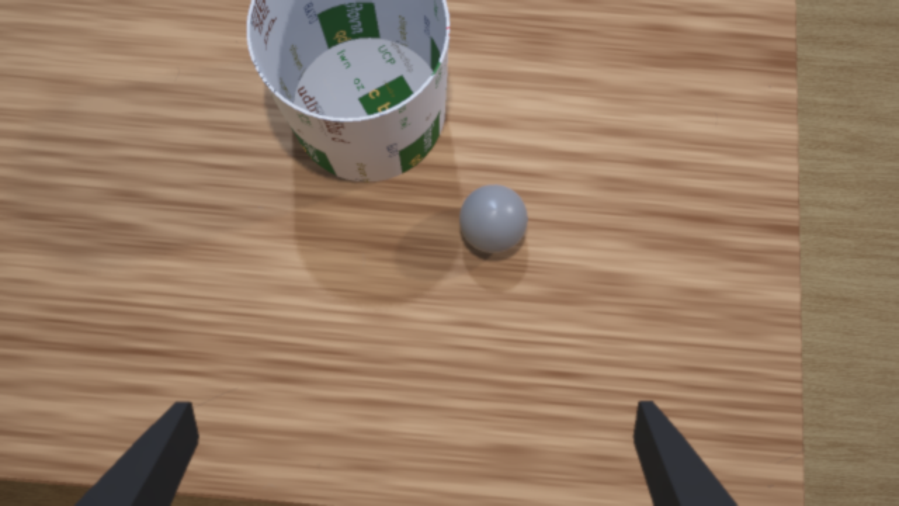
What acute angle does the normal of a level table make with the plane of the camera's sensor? 78 deg
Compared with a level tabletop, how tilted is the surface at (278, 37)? 89 deg
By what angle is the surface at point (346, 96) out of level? 0 deg
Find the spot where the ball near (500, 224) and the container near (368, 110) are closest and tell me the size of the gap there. 4 cm
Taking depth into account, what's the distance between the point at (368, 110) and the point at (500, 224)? 13 cm
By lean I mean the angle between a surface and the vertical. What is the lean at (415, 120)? 1 deg
